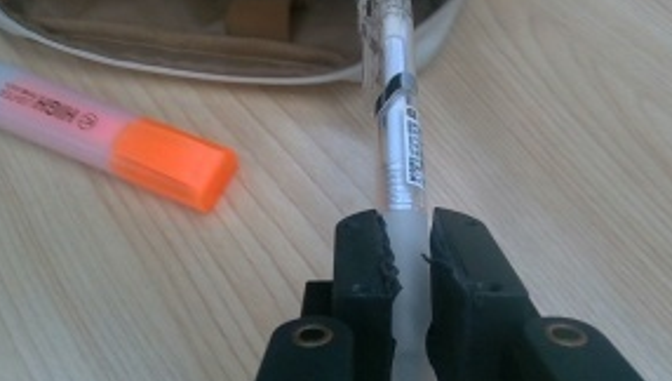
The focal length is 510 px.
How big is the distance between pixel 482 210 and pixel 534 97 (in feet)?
0.169

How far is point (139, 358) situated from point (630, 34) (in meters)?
0.214

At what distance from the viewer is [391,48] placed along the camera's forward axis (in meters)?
0.126

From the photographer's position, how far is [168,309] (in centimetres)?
17.0

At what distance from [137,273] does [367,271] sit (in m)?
0.124

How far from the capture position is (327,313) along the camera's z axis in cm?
8.1

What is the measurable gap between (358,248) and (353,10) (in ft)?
0.481

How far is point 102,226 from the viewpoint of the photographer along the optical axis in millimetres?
188

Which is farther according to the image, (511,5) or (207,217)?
(511,5)

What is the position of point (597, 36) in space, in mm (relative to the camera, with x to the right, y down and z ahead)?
(103, -60, 198)

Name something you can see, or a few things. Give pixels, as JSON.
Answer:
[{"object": "clear pen", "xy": [398, 132]}]

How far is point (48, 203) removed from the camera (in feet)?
0.644

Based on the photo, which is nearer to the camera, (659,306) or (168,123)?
(659,306)

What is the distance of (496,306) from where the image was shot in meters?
0.071

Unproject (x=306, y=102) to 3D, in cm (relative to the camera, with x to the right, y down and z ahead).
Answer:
(-1.1, -3.4, 20.2)

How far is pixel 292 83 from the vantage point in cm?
19.7

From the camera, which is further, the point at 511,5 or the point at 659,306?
the point at 511,5

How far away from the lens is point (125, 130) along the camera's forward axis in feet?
0.622
